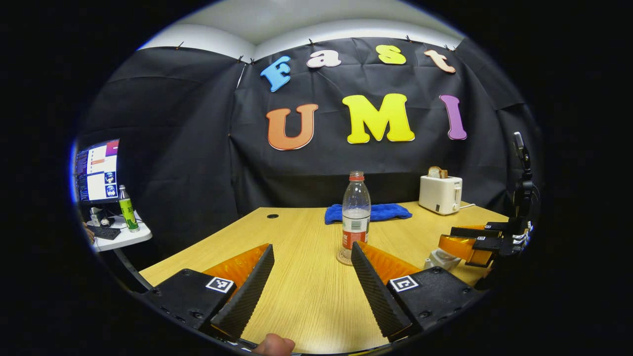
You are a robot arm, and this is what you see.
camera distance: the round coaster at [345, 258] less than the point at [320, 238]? yes
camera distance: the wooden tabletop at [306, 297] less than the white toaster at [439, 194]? yes
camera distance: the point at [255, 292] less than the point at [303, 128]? yes
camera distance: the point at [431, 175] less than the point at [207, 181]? yes
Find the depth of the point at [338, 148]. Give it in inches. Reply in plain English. Roughly 27.6 inches.
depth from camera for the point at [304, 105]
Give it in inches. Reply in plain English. The depth is 28.6 inches.
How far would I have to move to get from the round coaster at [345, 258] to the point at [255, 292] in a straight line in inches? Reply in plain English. approx 10.1 inches
